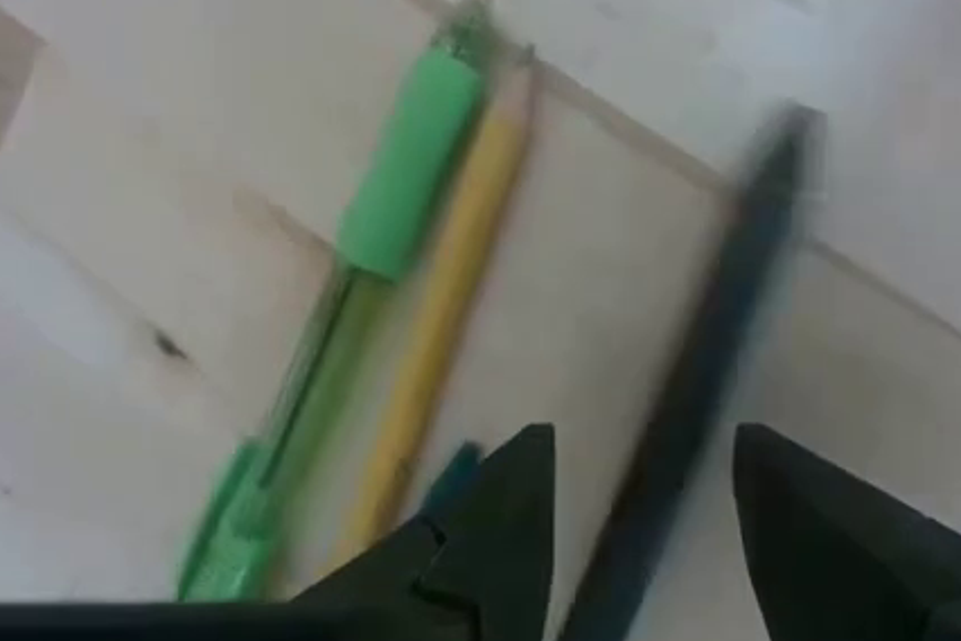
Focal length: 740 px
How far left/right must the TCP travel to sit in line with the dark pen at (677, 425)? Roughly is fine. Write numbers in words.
Right five millimetres

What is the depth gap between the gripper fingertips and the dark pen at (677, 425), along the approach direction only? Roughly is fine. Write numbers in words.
Six millimetres

